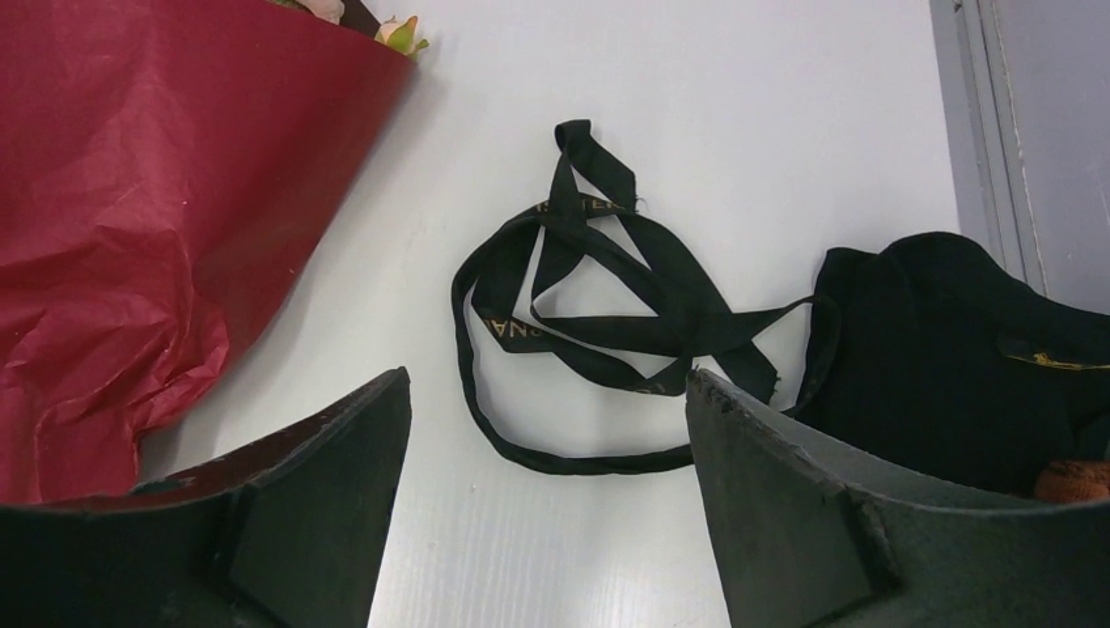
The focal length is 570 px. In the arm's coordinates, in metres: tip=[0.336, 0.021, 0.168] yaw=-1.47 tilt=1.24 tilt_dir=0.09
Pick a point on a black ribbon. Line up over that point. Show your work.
Black ribbon: pixel (695, 327)
Where the gripper would land: (543, 450)
Offset right in the image ~ 0.082 m
Offset up in the image ~ 0.063 m
Image right, in the arm's axes = (cos(yaw), sin(yaw)) = (cos(-1.47), sin(-1.47)) = (0.101, -0.995)
Image up, in the arm's axes = (-sin(yaw), cos(yaw)) = (0.995, 0.101)
Move = offset right * image right + offset up * image up = 0.082 * (0.101, -0.995) + 0.063 * (0.995, 0.101) = (0.071, -0.075) m
New position = tip + move = (0.336, 0.021) + (0.071, -0.075) = (0.407, -0.054) m
Distance to move = sqrt(0.071**2 + (-0.075)**2) = 0.103 m
Lined up before moving (within 0.02 m)? 0.103 >= 0.02, so no
